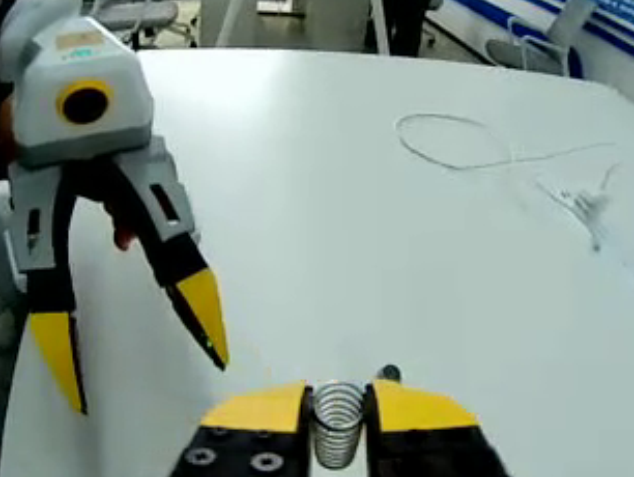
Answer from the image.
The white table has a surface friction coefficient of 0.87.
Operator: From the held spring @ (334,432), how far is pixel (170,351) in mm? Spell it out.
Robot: two hundred twelve millimetres
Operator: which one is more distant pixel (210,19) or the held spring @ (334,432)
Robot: pixel (210,19)
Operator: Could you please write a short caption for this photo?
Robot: A gripper holds a metal spring over a white table while a second gripper reaches in from the left.
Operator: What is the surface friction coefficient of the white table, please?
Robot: 0.87
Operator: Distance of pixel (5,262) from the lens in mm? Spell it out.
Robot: two hundred ninety-four millimetres
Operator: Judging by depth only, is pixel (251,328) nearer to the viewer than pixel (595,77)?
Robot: yes
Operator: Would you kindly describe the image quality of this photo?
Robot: The photo is bright but rather soft, with little fine detail.
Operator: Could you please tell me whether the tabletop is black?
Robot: No, it's white.
